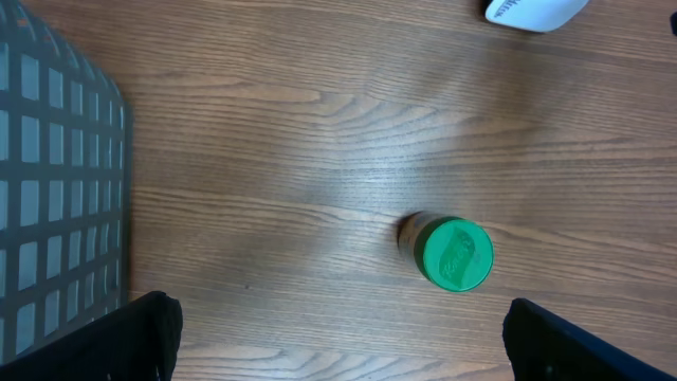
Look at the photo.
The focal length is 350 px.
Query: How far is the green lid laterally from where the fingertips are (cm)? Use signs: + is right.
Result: +10.5
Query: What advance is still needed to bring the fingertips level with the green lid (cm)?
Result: 18.0
